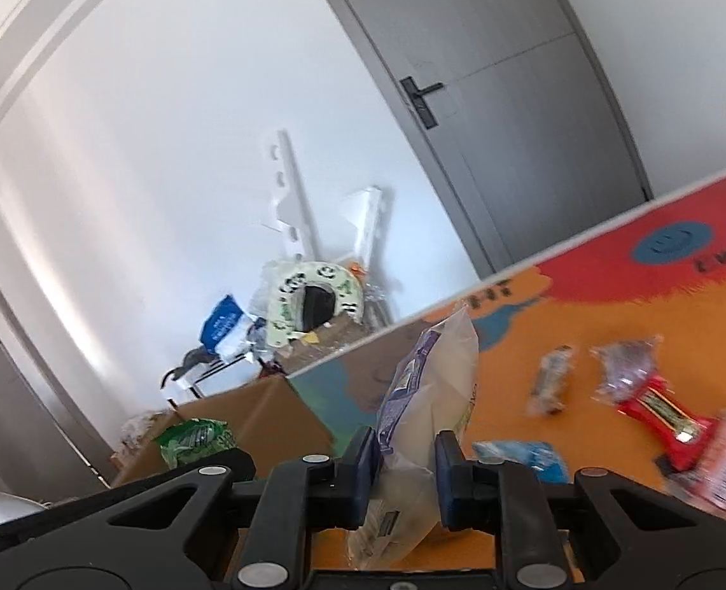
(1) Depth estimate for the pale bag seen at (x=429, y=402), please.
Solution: around 13 cm
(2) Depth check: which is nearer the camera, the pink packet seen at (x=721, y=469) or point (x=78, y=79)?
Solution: the pink packet seen at (x=721, y=469)
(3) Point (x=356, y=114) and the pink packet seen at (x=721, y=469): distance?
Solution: around 186 cm
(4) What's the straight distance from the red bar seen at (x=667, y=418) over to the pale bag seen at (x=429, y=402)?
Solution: around 17 cm
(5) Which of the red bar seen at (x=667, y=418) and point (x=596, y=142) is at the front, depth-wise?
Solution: the red bar seen at (x=667, y=418)
